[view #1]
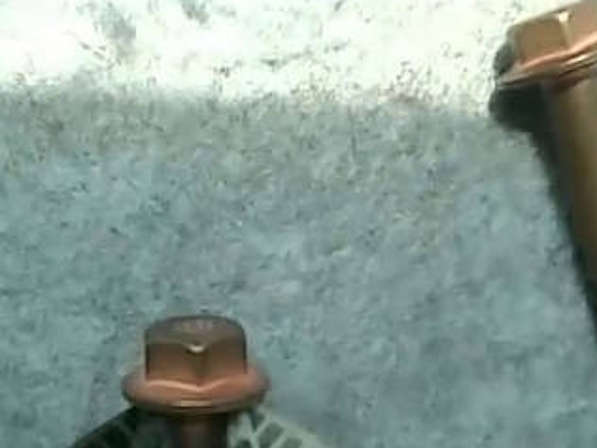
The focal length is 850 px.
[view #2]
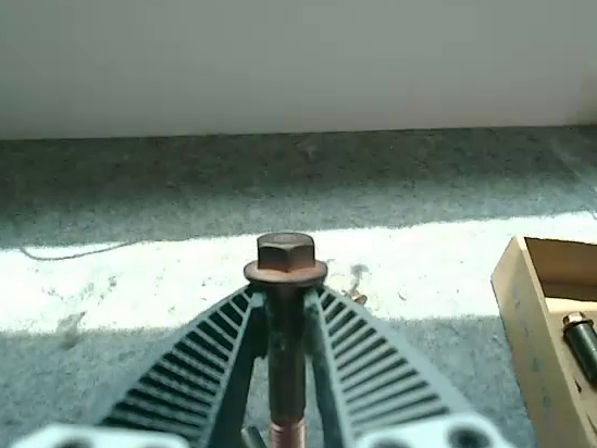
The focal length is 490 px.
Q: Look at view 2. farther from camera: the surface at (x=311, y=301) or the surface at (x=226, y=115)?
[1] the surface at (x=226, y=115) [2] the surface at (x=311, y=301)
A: 1
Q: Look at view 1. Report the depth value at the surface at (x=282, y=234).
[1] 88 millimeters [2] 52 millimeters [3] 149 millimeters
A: 3
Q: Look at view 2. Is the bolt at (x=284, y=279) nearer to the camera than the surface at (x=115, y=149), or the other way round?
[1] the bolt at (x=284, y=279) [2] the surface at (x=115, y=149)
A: 1
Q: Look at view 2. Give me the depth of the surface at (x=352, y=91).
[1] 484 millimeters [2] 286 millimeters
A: 1
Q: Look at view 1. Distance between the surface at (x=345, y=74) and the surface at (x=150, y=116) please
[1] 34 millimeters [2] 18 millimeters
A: 1
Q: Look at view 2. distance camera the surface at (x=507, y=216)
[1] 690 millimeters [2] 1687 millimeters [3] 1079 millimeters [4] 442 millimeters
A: 4
